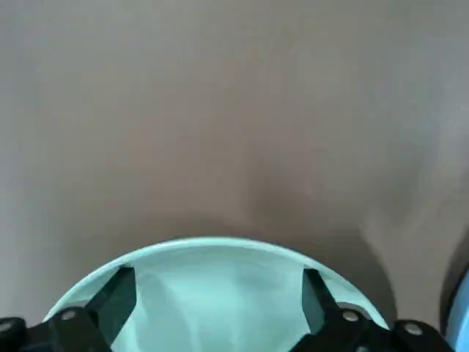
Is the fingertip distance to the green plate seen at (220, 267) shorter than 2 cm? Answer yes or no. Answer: yes
